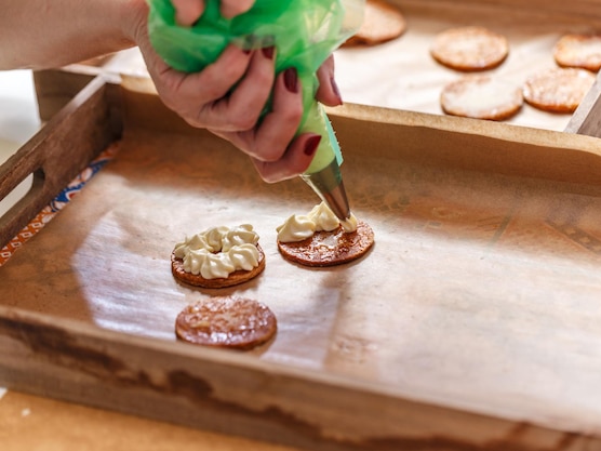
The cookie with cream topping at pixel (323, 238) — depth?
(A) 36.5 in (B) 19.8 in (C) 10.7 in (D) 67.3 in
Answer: A
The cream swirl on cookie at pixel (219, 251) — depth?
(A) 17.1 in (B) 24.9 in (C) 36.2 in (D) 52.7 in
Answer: C
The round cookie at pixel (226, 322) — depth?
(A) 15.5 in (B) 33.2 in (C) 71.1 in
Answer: B
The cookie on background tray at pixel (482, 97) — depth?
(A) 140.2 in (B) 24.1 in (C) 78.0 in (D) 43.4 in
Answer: D
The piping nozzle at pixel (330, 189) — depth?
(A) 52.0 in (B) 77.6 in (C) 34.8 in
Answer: C
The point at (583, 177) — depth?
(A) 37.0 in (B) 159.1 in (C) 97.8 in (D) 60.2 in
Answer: A
